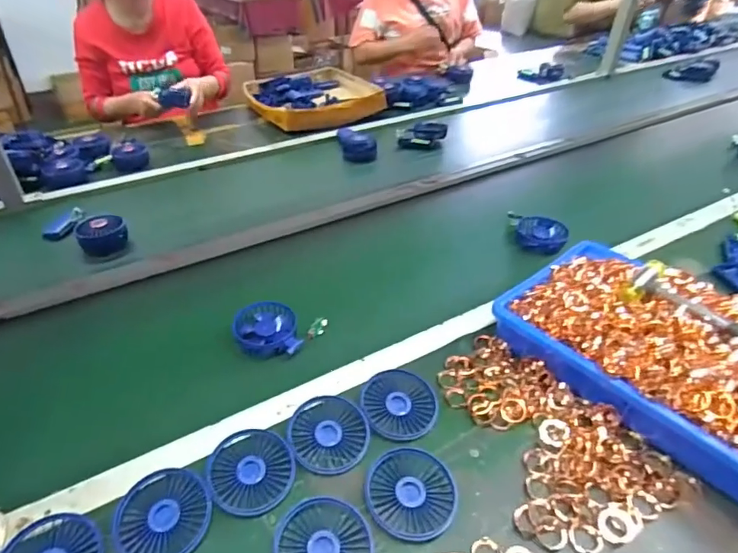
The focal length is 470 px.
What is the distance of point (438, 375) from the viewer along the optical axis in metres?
0.588

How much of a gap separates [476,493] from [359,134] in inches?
36.88

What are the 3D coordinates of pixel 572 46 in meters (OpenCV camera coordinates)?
(0.877, -1.001, 2.121)

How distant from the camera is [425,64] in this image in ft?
5.752

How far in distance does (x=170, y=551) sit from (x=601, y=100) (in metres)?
1.984

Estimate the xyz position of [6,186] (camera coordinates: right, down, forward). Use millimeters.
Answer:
(-739, -182, 896)

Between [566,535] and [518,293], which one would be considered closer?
[566,535]

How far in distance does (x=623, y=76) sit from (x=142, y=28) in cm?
160.1

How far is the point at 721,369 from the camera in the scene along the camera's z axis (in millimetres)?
498

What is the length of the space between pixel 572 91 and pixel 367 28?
825mm

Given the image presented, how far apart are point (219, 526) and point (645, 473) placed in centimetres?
42.6

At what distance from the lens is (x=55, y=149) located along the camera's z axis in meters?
1.081

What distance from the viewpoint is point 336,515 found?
0.444 meters

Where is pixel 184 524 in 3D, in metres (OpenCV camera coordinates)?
(-0.174, 0.234, 0.428)

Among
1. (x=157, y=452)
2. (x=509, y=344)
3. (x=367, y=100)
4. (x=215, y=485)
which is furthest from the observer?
(x=367, y=100)

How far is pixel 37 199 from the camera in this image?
95.2 centimetres

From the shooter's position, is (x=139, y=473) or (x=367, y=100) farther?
(x=367, y=100)

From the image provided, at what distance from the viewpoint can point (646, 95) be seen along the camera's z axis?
1764 mm

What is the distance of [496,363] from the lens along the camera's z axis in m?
0.605

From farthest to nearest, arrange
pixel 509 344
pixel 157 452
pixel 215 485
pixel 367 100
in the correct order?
pixel 367 100 → pixel 509 344 → pixel 157 452 → pixel 215 485

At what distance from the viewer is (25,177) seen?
3.228ft

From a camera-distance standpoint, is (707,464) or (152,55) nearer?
(707,464)

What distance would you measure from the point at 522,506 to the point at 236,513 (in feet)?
0.900
